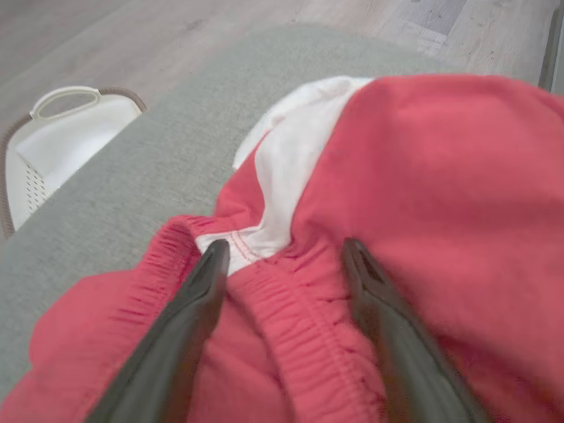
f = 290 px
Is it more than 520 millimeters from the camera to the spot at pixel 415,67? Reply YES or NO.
NO
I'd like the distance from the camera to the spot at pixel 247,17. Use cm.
90.4 centimeters
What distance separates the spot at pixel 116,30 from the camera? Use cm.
84.2 centimeters
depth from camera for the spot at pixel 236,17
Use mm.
901 millimeters
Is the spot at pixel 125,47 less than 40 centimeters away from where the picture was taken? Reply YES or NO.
NO
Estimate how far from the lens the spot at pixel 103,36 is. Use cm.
82.9 centimeters
